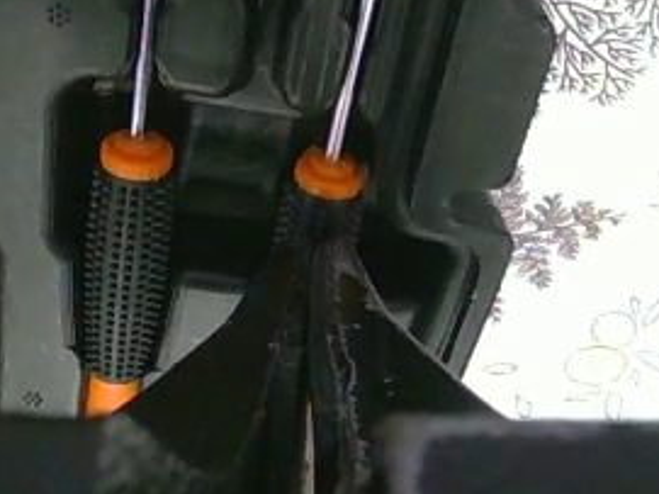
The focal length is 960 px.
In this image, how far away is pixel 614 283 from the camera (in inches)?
7.12

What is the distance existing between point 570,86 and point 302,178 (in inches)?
1.98

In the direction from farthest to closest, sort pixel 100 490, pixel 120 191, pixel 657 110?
pixel 657 110 > pixel 120 191 > pixel 100 490

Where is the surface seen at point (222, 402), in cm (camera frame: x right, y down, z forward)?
(-0.9, 1.3, 8.4)

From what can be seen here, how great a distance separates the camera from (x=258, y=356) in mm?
96

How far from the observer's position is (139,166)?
0.433 feet

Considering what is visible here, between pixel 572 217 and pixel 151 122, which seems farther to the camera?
pixel 572 217

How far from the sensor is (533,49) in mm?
123

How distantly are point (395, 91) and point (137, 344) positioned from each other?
5.5 cm

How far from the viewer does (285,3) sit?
0.402ft

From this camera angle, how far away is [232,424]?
0.078m

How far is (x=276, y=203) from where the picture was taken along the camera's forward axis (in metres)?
0.147

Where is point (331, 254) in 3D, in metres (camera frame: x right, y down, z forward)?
(0.000, 0.001, 0.133)

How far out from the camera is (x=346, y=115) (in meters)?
0.131

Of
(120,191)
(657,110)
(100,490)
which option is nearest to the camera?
(100,490)

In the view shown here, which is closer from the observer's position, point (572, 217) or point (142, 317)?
point (142, 317)

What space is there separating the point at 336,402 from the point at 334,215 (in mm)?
51

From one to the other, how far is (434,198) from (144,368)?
2.08 inches

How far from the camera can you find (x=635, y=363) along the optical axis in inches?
7.62

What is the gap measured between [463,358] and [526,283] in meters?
0.031

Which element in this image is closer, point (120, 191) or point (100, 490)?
point (100, 490)

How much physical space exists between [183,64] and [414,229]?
0.040 m

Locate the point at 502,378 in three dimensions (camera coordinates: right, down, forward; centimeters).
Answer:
(3.4, 2.6, 19.5)
